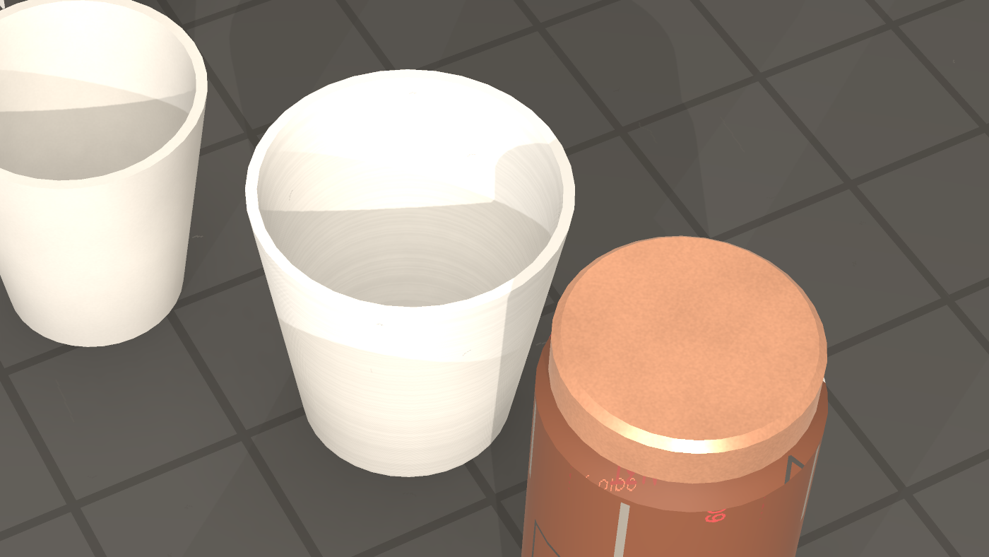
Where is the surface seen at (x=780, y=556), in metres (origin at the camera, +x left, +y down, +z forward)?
(-0.066, 0.064, 0.589)

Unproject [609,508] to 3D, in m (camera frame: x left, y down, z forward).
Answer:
(-0.025, 0.050, 0.561)

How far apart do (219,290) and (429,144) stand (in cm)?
8.7

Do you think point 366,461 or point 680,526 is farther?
point 366,461

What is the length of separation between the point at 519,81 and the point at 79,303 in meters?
0.168

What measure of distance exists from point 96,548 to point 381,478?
0.079m

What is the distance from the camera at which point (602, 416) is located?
0.547m

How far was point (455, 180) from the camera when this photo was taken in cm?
69.8

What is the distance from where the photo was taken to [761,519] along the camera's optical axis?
565 millimetres

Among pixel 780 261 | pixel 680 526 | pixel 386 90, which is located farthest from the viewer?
pixel 780 261

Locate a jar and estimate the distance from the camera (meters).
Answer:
(676,407), 0.547 meters

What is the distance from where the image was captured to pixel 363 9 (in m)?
0.815

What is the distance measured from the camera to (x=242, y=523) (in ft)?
2.257

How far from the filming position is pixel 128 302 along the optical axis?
27.95 inches

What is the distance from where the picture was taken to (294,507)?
27.24 inches

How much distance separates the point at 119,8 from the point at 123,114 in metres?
0.037

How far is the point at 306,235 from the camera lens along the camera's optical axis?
0.693 meters

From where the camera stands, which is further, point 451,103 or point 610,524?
point 451,103
